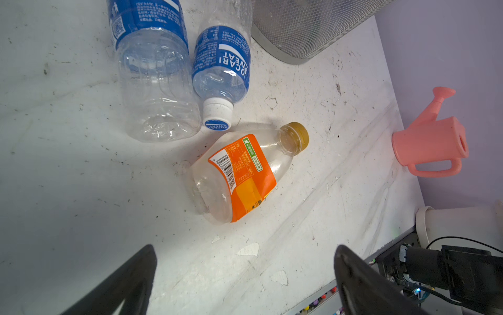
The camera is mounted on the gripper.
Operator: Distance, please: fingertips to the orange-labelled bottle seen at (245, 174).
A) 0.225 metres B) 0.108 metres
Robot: B
